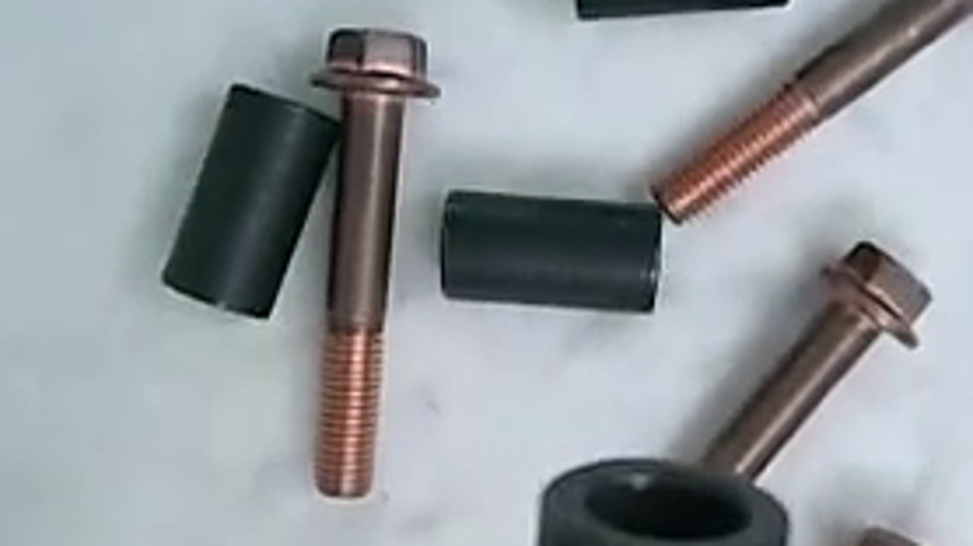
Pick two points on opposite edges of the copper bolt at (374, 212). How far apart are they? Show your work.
Real span ≈ 6.5 cm
Opposite edges: (374, 29), (374, 442)
Span in the image = 442 - 29 = 413 px
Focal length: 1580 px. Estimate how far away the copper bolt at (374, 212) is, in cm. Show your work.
Distance from the camera = focal length · real span / span in the image = 1580 · 6.5 / 413 = 24.9 cm
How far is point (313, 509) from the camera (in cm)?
25.7
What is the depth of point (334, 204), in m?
0.247
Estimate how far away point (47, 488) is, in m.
0.255
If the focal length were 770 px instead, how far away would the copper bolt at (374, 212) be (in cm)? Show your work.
Distance from the camera = focal length · real span / span in the image = 770 · 6.5 / 413 = 12.1 cm
